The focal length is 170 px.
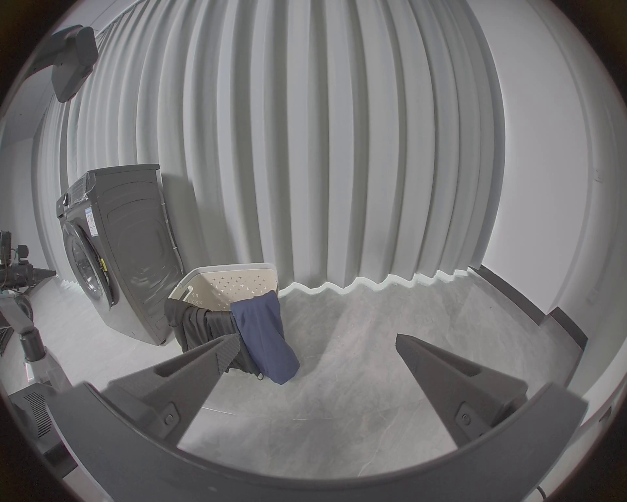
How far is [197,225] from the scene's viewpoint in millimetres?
907

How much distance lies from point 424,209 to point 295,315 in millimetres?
950

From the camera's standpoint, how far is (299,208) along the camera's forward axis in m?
0.91

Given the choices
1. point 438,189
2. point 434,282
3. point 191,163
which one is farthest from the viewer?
point 434,282

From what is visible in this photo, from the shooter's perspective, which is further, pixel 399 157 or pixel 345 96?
pixel 399 157

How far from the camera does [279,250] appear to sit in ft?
3.18

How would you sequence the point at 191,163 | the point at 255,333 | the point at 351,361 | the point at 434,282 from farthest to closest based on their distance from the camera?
the point at 434,282, the point at 191,163, the point at 351,361, the point at 255,333

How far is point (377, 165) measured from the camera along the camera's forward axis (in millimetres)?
830

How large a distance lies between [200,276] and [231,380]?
45.0 centimetres

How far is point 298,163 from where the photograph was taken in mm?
812

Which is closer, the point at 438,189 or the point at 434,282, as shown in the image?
the point at 438,189

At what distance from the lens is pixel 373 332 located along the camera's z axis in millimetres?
755

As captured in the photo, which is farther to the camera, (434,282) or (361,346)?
(434,282)

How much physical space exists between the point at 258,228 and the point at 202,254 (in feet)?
1.44

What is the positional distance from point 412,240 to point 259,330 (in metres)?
0.98

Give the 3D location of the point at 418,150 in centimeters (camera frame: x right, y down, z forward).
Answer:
(57.5, -55.2, 76.0)

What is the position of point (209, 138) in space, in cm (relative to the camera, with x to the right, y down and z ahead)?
(-57.0, -61.1, 73.0)

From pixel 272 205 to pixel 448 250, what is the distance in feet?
4.01

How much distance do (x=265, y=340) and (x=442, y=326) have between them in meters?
0.88

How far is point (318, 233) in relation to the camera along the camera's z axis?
3.143 ft

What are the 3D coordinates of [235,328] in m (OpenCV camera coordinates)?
(-0.232, 0.230, 0.449)

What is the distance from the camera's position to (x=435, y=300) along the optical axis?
91.1 cm

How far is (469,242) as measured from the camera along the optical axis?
1016mm
